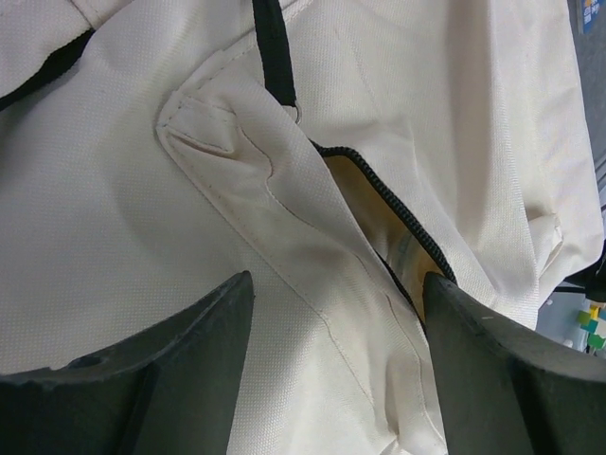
### Locate the partly undone black zipper with one point.
(x=390, y=204)

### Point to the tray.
tray not visible

### Give me the depth of the surface at (x=487, y=288). I need it in m. Just the number.
0.144

